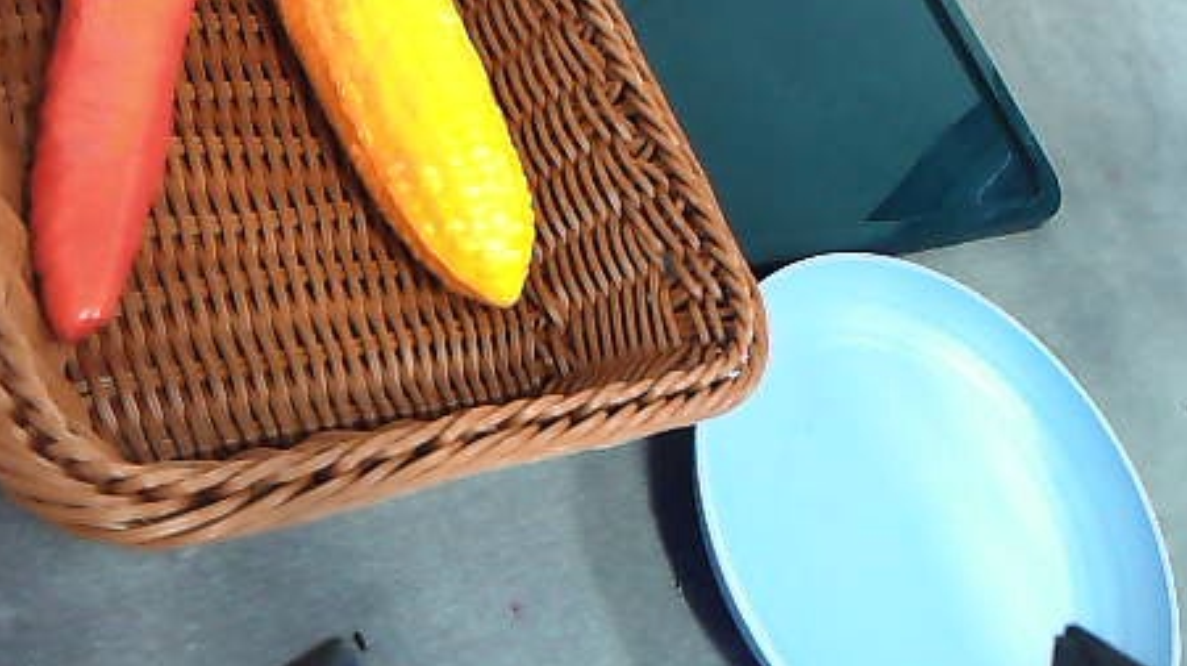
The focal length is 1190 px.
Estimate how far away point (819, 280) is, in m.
0.431
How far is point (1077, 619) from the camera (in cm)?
44.2
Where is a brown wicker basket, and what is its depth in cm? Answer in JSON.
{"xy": [288, 375], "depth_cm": 31.5}
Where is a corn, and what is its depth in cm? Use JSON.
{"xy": [393, 67], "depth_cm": 32.4}
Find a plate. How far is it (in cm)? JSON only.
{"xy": [919, 496], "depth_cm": 43.1}
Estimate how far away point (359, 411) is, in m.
0.319
